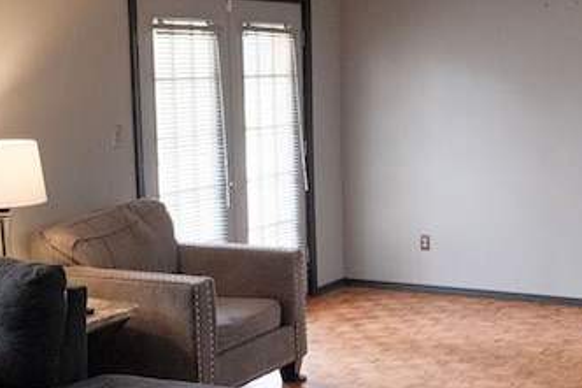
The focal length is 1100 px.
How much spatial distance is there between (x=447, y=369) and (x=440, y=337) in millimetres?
661

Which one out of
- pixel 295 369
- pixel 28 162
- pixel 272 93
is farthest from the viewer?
pixel 272 93

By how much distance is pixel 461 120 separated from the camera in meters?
6.92

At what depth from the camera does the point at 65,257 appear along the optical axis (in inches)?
184

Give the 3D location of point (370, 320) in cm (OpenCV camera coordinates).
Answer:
(47, 74, 640)

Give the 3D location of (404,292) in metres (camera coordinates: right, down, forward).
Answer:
(0.74, 0.65, 7.21)

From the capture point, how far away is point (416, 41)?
701 centimetres

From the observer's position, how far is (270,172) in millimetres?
6599

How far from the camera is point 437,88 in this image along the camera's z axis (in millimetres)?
6965

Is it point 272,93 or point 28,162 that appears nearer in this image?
point 28,162

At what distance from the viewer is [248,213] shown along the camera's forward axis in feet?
20.9

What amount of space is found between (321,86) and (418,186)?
0.89 m

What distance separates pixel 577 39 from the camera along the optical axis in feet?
21.3

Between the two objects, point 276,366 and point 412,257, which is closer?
point 276,366

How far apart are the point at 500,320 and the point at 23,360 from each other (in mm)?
3475

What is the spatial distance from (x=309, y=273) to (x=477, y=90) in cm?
157

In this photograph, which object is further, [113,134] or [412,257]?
[412,257]

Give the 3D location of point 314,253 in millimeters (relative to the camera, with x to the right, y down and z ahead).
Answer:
(152, 382, 7056)

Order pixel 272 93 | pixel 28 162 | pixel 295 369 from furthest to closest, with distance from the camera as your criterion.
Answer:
pixel 272 93 > pixel 295 369 > pixel 28 162

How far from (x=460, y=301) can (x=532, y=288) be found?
0.46 meters

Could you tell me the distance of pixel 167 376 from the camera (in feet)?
14.1

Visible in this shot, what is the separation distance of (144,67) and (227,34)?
0.74 m

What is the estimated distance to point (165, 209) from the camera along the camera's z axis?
5.29 metres
